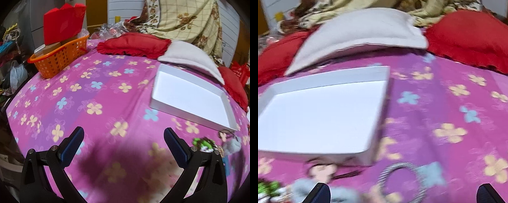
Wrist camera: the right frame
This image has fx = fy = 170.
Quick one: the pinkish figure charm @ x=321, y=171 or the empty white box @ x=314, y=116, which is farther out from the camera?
The empty white box

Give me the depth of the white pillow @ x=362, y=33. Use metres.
Around 0.446 metres

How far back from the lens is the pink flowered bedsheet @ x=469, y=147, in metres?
Around 0.205 metres

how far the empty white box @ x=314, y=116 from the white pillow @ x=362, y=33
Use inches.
Around 10.2 inches

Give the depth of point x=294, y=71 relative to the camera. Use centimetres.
Around 49.1 centimetres

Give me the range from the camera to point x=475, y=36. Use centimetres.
Around 38.3 centimetres

